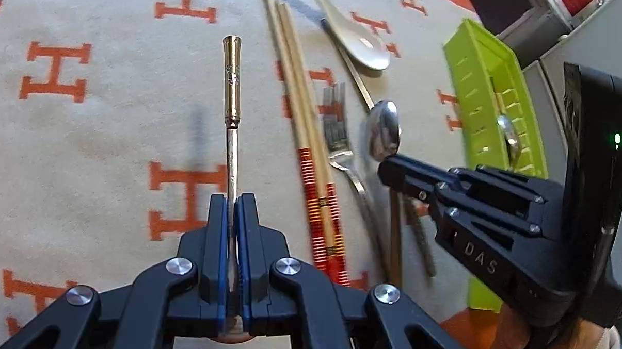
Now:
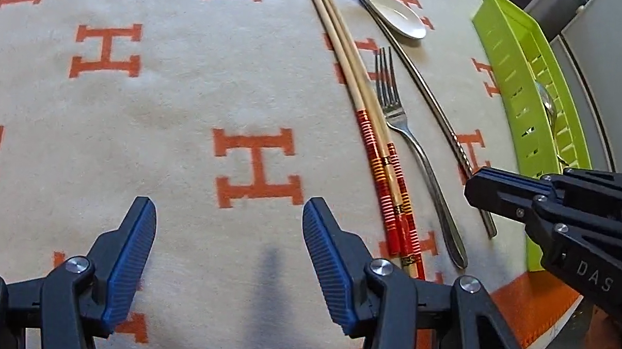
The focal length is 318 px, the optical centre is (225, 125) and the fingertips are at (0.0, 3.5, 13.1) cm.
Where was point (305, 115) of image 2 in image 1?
[245, 151]
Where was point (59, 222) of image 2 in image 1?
[6, 243]
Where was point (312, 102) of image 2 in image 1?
[254, 137]
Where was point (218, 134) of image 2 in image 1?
[154, 167]
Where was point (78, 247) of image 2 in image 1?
[24, 267]
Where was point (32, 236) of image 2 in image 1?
out of view
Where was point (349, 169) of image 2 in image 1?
[283, 209]
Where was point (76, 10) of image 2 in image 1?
[30, 24]
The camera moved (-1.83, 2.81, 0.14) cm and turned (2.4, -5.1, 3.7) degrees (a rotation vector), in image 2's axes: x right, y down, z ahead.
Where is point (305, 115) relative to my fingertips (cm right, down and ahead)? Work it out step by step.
Match in image 1: (245, 151)
Lens distortion: small
With the camera's turn undone = (245, 151) rotated by (-2.4, 5.1, -3.7) degrees = (276, 162)
Disparity in y = 162 - 115 = 47 px
Pixels from centre = 162 - 125 = 37 px
Depth = (focal length · move down - pixels from centre · move ahead) / disparity = (318 · 2.81 - 37 · 0.14) / 47 = (893.58 - 5.18) / 47 = 888.4 / 47 = 18.9 cm
Right of the camera = (x - centre x) · depth / focal length = (305 - 225) · 18.9 / 318 = 4.8 cm
Down from the camera = (y - centre y) · depth / focal length = (115 - 125) · 18.9 / 318 = -0.6 cm
Offset = (right, down, depth) - fingertips = (4.8, -0.6, 18.9) - (0.0, 3.5, 13.1) = (4.8, -4.1, 5.8) cm
Between the fingers? no
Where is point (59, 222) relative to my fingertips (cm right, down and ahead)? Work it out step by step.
Match in image 1: (6, 243)
Lens distortion: too large to triangulate
Depth ≈ 14.3 cm
Right of the camera ≈ -8.6 cm
Down from the camera ≈ 5.1 cm
Offset = (right, down, depth) - fingertips = (-8.6, 5.1, 14.3) - (0.0, 3.5, 13.1) = (-8.6, 1.6, 1.2) cm
Between the fingers? no
